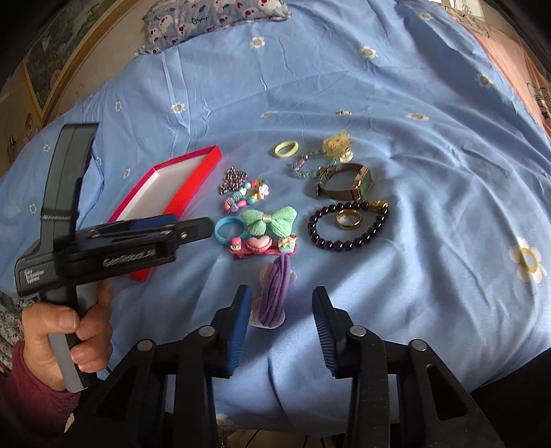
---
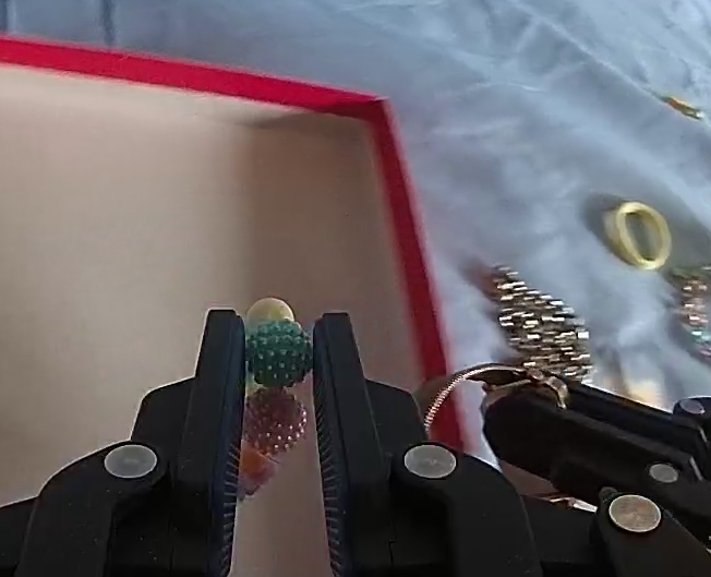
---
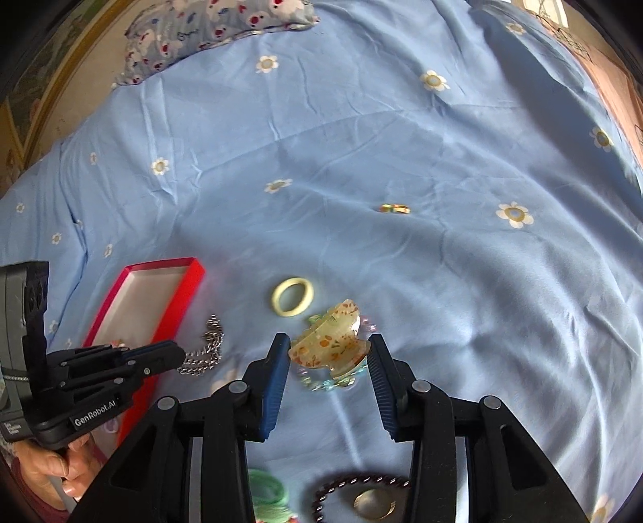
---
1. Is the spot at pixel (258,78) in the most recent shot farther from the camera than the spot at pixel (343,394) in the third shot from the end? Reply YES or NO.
YES
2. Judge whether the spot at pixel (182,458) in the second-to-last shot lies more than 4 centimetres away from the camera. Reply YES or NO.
YES
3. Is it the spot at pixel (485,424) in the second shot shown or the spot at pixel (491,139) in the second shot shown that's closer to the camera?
The spot at pixel (485,424) in the second shot shown
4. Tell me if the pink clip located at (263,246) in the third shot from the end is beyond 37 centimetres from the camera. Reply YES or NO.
NO
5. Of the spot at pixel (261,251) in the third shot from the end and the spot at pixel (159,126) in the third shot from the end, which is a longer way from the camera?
The spot at pixel (159,126) in the third shot from the end
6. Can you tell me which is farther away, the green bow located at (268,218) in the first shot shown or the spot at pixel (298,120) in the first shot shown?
The spot at pixel (298,120) in the first shot shown
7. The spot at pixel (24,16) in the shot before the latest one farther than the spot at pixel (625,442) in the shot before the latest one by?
13.4 centimetres
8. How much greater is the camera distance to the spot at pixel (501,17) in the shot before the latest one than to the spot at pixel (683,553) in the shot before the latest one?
30.6 centimetres
